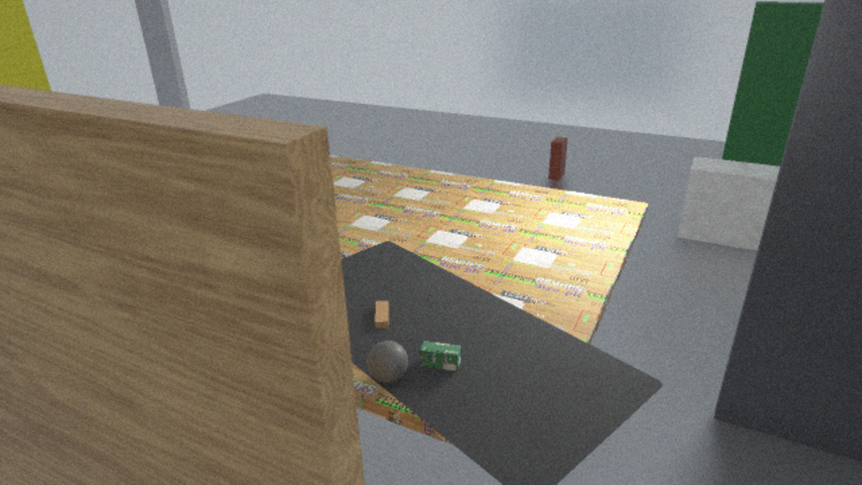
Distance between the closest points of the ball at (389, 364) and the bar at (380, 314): 9 centimeters
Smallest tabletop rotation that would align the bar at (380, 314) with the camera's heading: 3 degrees
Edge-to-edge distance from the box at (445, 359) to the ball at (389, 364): 2 centimeters
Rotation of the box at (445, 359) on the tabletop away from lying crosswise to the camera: 13 degrees
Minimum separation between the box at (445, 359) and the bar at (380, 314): 10 centimeters
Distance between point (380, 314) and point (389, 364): 17 centimeters
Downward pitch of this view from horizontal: 27 degrees
